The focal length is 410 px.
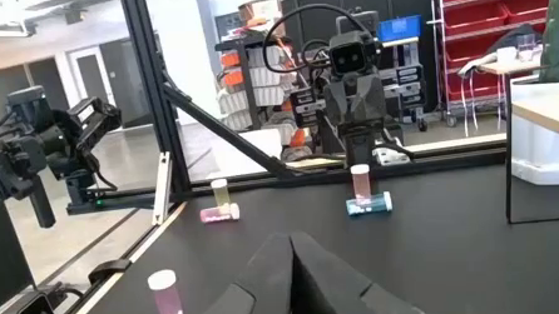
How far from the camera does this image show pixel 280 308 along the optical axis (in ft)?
0.208

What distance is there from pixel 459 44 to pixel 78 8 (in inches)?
161.44

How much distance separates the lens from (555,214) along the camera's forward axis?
19.90 inches

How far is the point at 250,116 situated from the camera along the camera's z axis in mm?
2833

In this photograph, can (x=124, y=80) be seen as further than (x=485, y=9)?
Yes

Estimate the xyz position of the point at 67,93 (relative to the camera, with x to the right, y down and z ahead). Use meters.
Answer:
(-2.533, -0.761, 4.650)

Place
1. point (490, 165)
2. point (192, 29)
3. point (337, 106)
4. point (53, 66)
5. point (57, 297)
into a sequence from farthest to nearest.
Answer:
point (192, 29)
point (53, 66)
point (490, 165)
point (337, 106)
point (57, 297)

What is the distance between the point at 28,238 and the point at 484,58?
3.635 m

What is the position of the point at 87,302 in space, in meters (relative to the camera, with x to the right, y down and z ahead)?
(-0.242, 0.183, 0.479)

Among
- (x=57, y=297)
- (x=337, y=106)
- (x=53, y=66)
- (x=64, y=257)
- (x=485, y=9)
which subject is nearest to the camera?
(x=57, y=297)

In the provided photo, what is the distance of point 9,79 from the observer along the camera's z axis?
14.548ft

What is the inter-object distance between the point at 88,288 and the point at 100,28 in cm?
475.4

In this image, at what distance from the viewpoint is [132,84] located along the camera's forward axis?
4810mm

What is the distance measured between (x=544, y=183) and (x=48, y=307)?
2.168 feet

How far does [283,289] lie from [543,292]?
0.398m

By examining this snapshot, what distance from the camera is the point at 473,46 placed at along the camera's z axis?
13.543 feet

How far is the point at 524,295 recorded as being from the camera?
37.3cm

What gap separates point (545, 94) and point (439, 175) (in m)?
0.205

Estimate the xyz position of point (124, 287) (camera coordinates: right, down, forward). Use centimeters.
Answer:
(-20.3, 17.1, 50.5)

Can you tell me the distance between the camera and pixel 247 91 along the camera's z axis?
2751mm

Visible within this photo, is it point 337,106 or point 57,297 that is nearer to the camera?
point 57,297

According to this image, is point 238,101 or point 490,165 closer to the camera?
point 490,165

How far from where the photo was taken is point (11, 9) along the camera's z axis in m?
4.225
